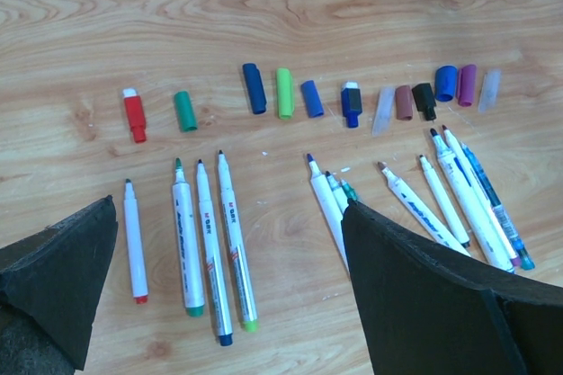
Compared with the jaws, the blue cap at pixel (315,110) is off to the right.
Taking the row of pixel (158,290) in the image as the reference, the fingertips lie above it.
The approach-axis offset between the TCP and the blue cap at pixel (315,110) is 6.2 inches.
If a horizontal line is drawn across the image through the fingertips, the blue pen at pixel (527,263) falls below it.
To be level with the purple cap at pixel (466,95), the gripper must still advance 7.7 inches.
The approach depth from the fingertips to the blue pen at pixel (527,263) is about 2.4 inches.
